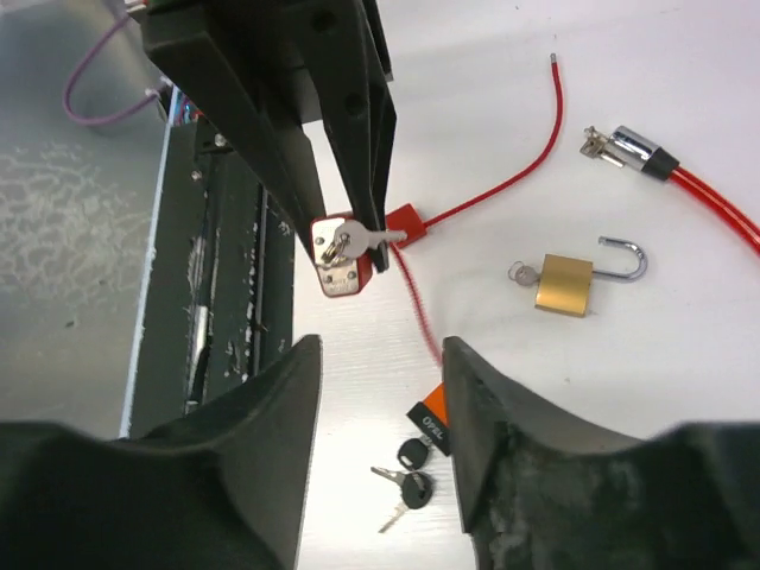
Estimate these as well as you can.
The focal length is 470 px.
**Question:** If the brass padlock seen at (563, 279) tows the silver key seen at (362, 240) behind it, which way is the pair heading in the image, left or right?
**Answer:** right

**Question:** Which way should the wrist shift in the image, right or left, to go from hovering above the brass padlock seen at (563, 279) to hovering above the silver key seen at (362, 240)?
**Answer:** left

